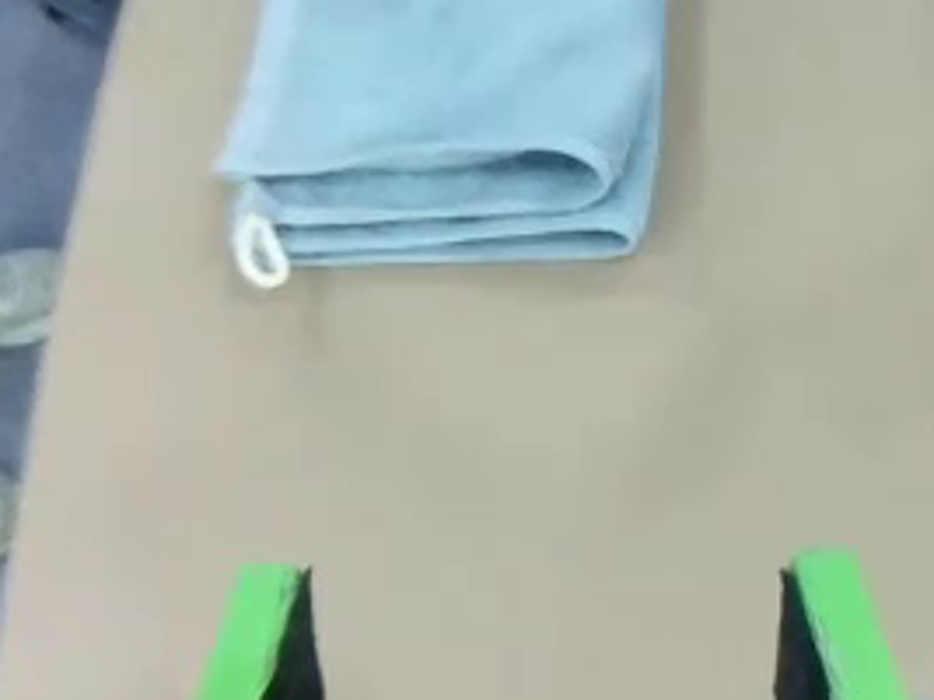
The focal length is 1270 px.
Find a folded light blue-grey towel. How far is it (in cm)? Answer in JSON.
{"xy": [456, 78], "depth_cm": 52.9}
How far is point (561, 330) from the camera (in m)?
0.488
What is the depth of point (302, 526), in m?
0.474
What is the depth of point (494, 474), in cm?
47.0
